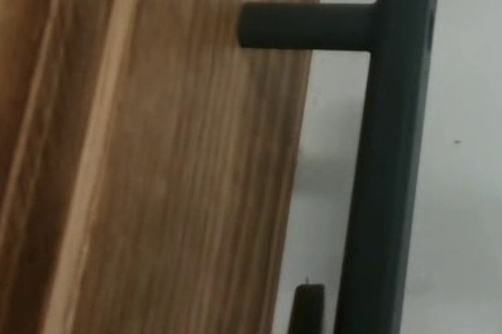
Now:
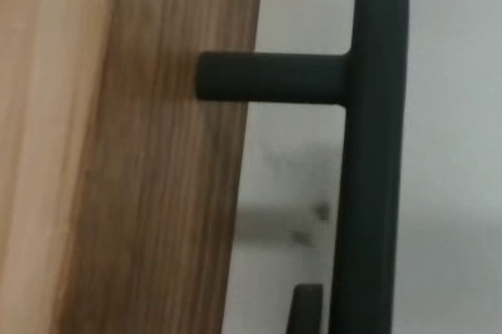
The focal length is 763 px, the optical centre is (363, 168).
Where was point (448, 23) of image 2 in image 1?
out of view
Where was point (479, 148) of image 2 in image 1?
out of view
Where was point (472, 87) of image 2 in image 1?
out of view
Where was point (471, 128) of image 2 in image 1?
out of view
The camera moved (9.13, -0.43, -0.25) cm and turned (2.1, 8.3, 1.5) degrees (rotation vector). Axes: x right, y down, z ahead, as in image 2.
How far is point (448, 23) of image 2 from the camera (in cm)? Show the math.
Same point in image 1: out of view, so can't triangulate
Depth by eye ≈ 27.9 cm
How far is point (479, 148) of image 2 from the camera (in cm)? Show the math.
Same point in image 1: out of view, so can't triangulate
Depth by eye ≈ 26.5 cm
